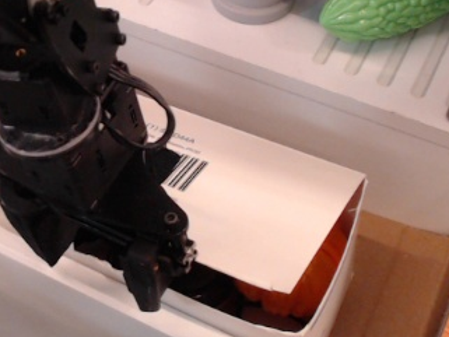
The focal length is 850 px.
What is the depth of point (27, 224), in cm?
37.5
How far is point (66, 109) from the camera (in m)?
0.30
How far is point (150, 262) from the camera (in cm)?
33.5
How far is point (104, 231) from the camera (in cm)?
35.6
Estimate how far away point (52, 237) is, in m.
0.40
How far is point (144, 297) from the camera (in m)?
0.36
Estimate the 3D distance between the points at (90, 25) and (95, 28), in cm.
0.5
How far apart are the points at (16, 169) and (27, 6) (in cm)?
12.0
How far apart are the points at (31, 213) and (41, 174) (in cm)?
4.6
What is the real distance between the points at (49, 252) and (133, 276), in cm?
6.3
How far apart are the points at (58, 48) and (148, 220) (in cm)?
9.4
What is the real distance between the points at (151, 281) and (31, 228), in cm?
6.5
